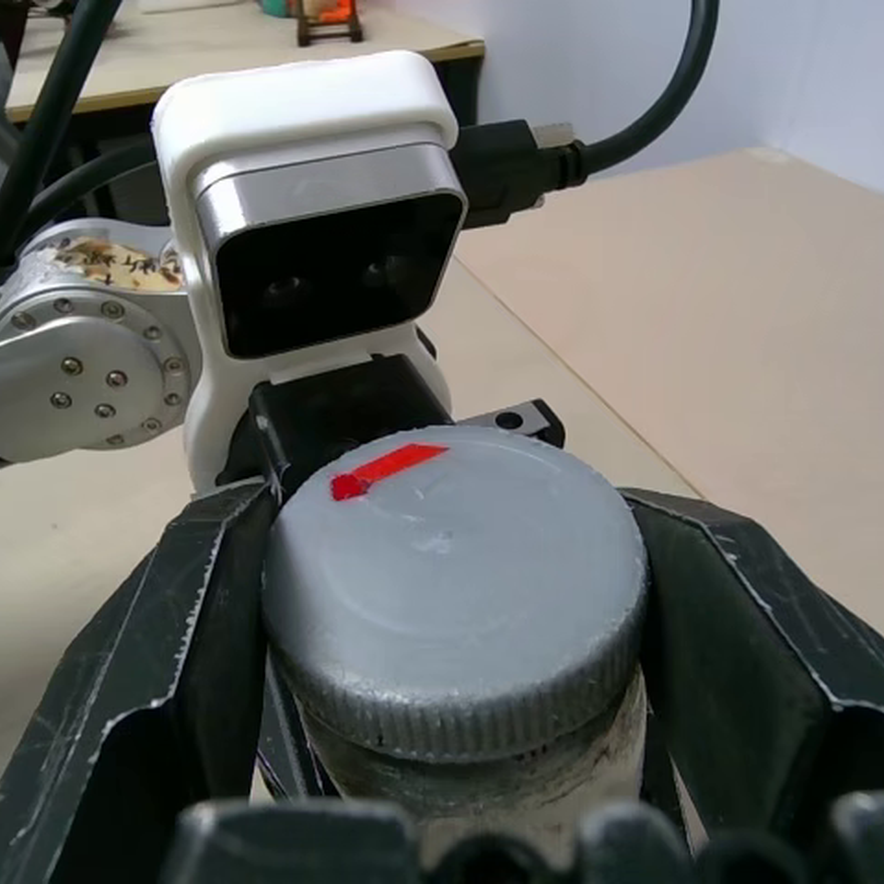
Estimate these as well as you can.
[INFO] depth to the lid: 8.3 centimetres
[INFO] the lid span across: 4.4 centimetres
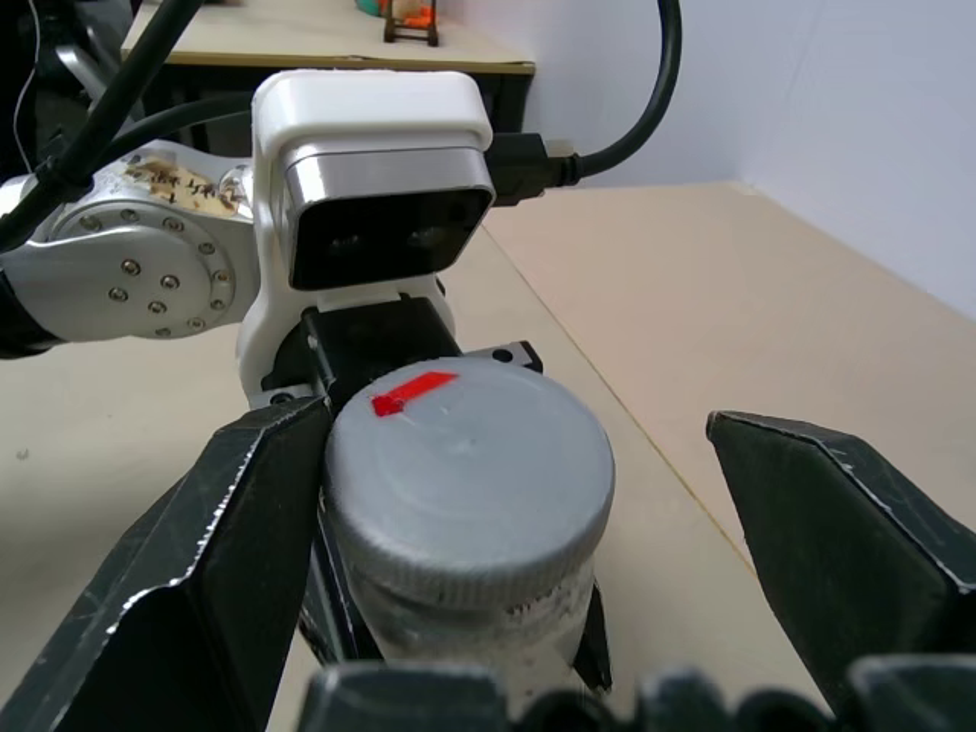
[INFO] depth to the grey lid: 9.1 centimetres
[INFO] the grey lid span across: 4.3 centimetres
